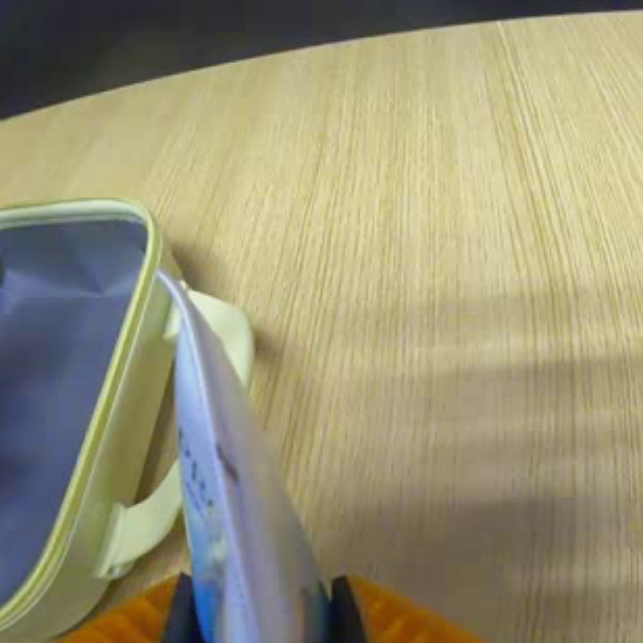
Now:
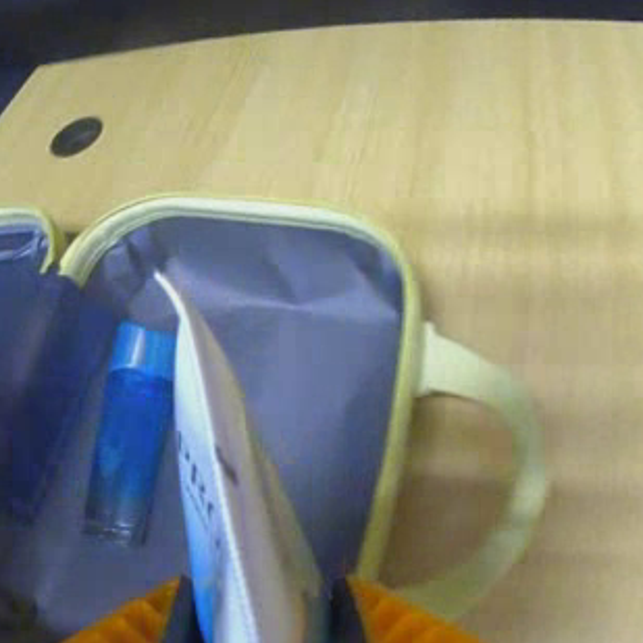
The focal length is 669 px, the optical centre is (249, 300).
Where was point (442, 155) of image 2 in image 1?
[246, 165]
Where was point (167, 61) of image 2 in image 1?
[39, 121]
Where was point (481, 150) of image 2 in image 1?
[280, 156]
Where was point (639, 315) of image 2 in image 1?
[413, 270]
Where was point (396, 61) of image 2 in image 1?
[221, 95]
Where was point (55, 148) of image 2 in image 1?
out of view
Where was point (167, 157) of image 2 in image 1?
[26, 198]
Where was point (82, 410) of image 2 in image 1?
out of view
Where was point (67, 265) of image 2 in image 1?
out of view
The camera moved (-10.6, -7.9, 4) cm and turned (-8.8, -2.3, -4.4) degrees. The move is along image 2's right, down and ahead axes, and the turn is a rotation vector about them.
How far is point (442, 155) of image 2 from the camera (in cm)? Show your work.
Same point in image 1: (246, 165)
Lens distortion: too large to triangulate
Depth ≈ 44.8 cm
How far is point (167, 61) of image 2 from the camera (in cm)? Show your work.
Same point in image 1: (39, 121)
Lens distortion: too large to triangulate
Depth ≈ 63.3 cm
